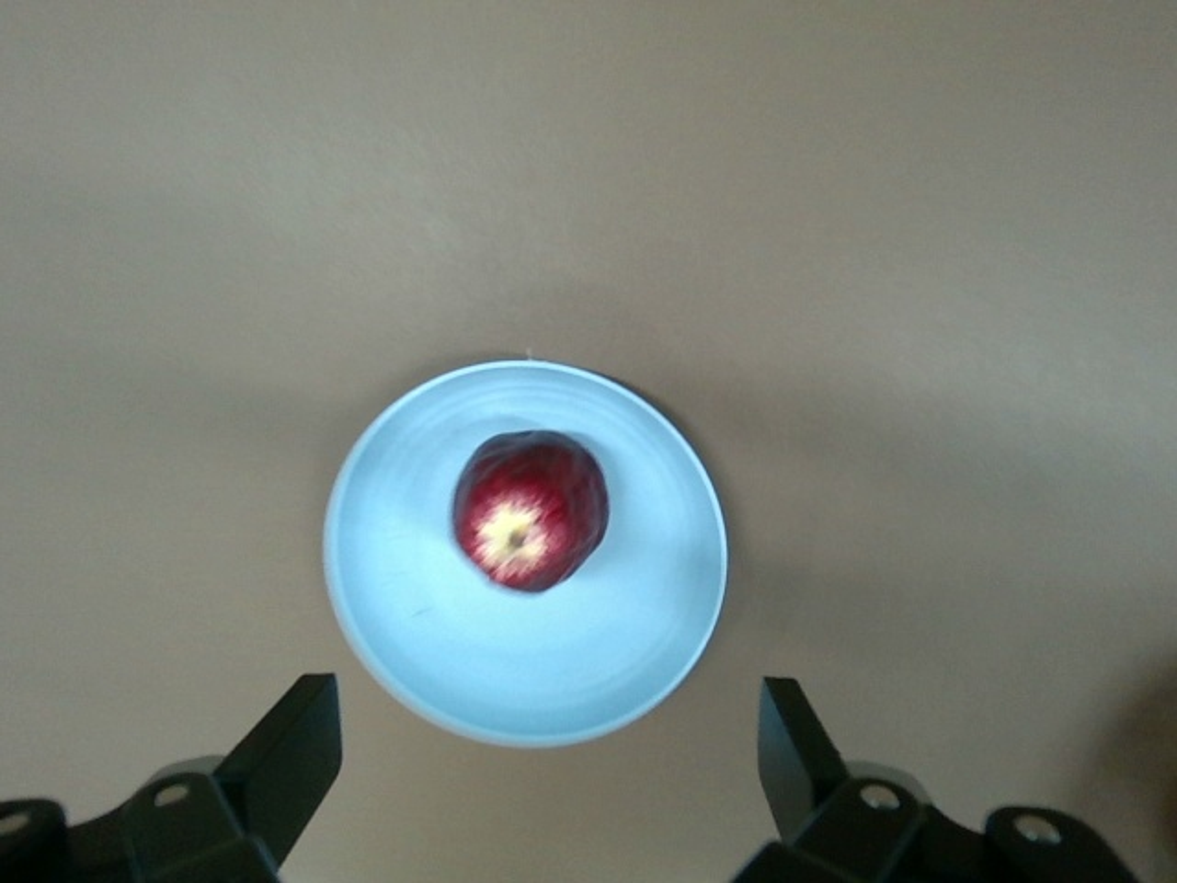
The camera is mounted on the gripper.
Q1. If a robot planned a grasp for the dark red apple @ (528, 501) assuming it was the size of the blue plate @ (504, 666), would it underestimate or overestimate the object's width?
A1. overestimate

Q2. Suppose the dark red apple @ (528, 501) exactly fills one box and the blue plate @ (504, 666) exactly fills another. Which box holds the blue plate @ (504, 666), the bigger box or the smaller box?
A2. the bigger box

